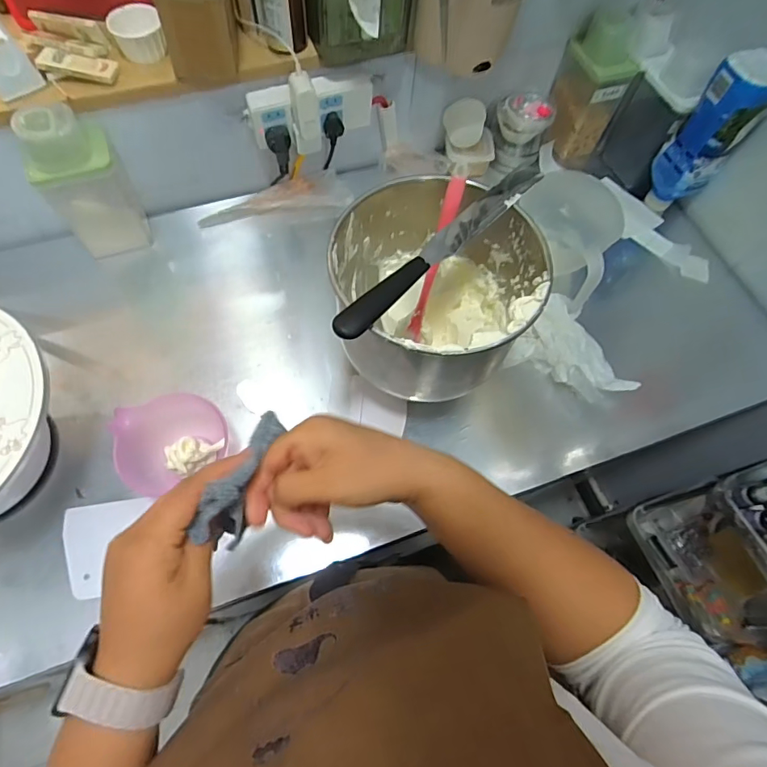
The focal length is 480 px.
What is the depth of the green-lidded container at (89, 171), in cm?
66.6
